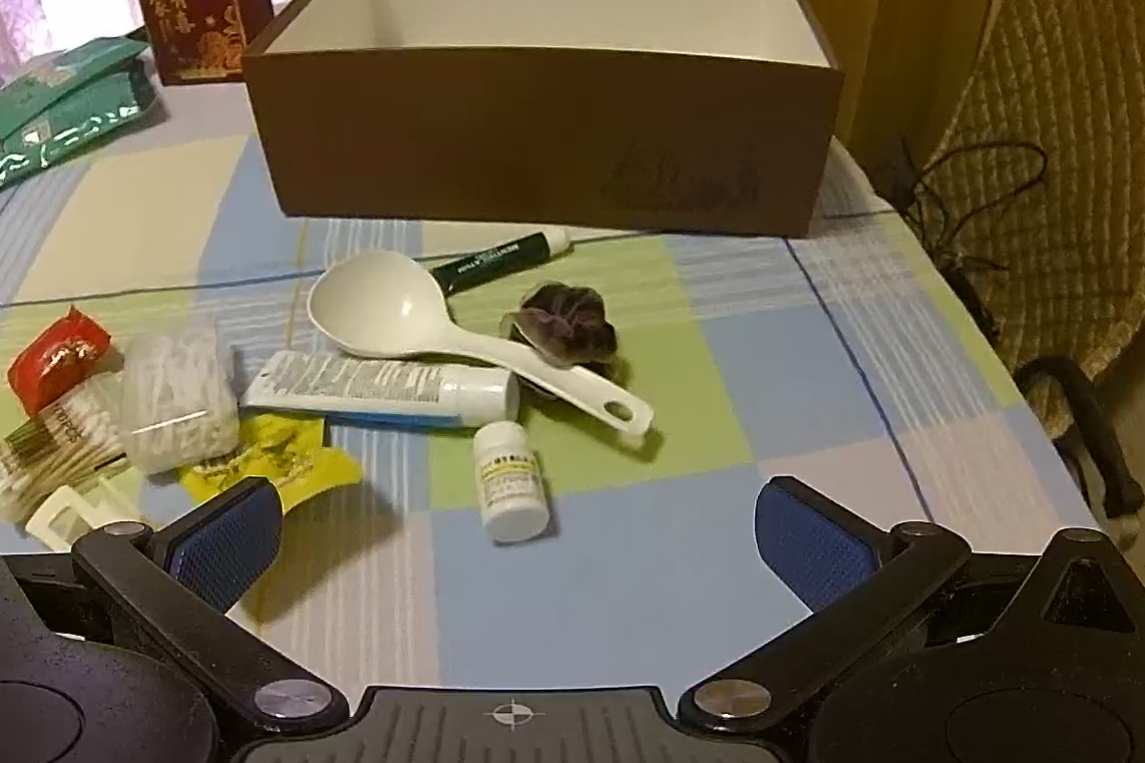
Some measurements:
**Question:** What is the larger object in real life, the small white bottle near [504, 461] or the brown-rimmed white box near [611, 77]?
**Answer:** the brown-rimmed white box

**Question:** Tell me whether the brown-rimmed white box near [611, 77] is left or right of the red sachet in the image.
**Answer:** right

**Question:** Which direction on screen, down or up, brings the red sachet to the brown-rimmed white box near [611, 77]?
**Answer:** up

